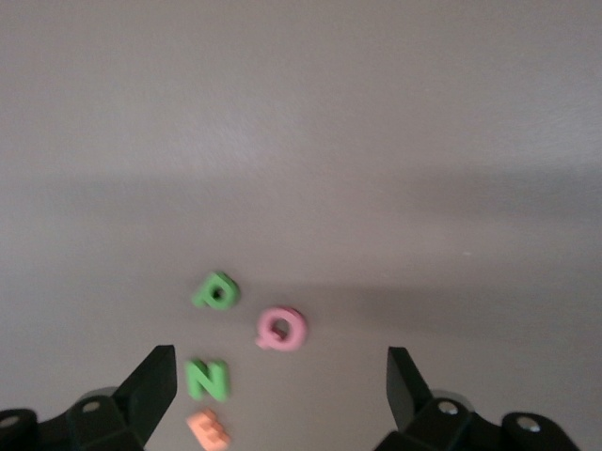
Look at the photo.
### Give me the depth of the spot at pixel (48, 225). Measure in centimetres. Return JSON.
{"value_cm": 29.8}

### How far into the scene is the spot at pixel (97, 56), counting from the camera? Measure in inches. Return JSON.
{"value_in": 10.4}

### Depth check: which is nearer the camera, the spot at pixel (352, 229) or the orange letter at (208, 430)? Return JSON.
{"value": "spot at pixel (352, 229)"}

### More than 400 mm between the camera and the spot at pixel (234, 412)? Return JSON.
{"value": false}

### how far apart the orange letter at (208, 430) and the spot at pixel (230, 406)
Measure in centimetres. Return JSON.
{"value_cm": 2.7}

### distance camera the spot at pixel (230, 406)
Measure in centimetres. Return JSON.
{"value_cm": 29.7}

